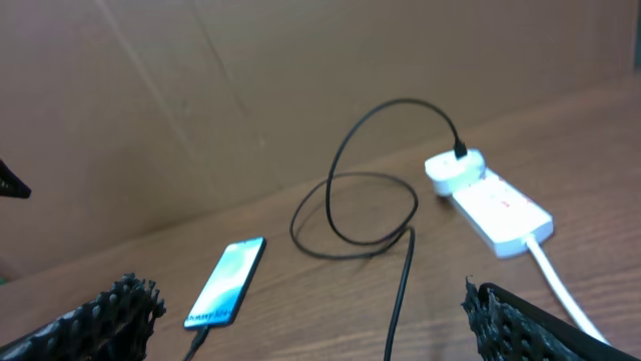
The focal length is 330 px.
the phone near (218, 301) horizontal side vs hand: left
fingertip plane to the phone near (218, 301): 252 millimeters
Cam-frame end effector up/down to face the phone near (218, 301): down
